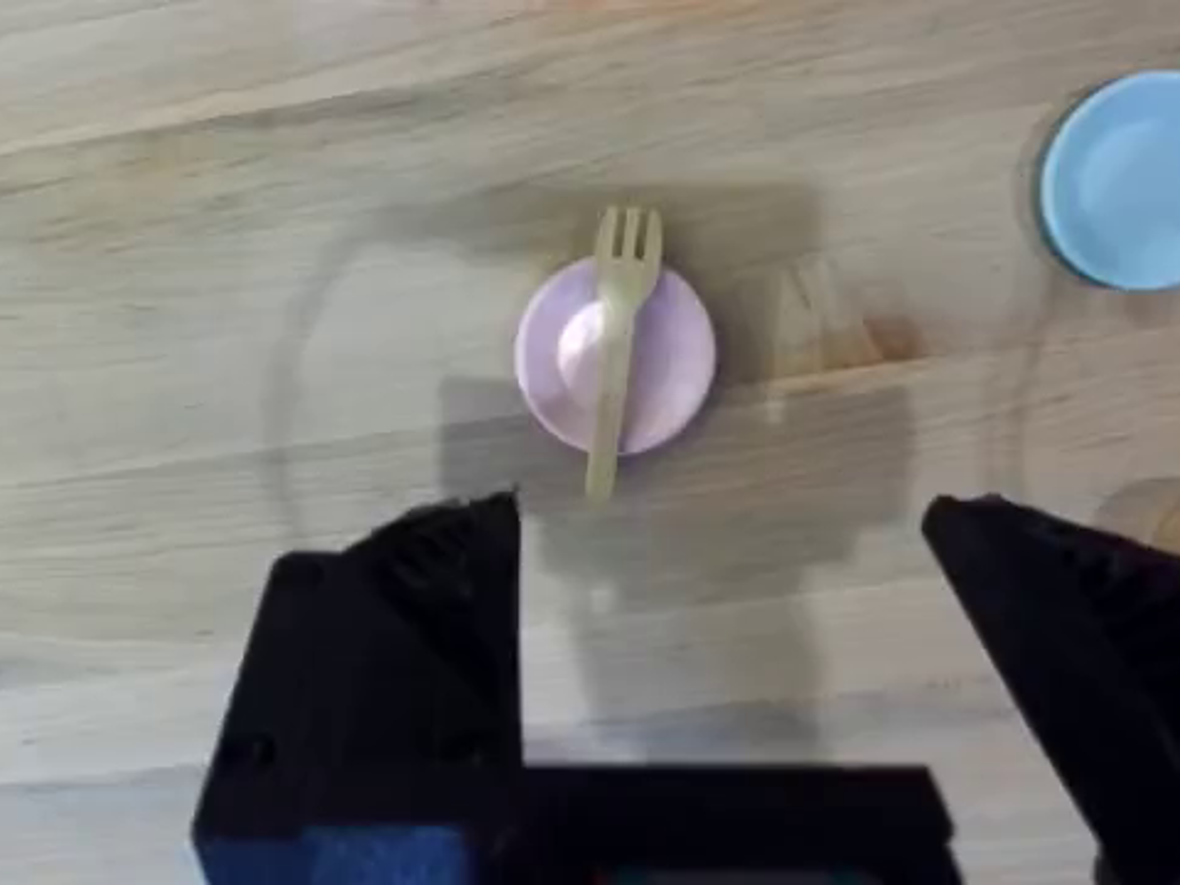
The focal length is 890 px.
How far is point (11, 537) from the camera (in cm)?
39.8
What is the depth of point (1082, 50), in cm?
34.0
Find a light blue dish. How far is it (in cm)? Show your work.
Location: (1154, 163)
Opposite edges: (1152, 72), (1152, 288)
Span in pixels = 288 - 72 = 216 px
Actual span: about 7.9 cm
Distance = focal length * actual span / span in pixels = 890 * 7.9 / 216 = 32.6 cm
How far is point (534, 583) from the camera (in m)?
0.386
